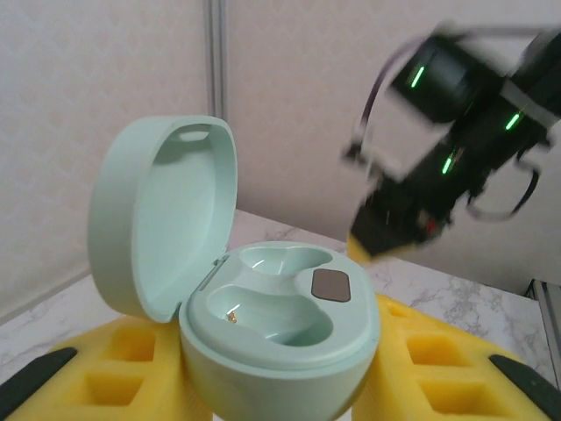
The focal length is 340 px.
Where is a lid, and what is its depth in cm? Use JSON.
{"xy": [131, 250], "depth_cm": 6.1}
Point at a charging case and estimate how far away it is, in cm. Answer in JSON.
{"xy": [279, 324], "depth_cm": 7.5}
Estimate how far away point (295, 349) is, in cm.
6.1
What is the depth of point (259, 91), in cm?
78.0
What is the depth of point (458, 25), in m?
0.561
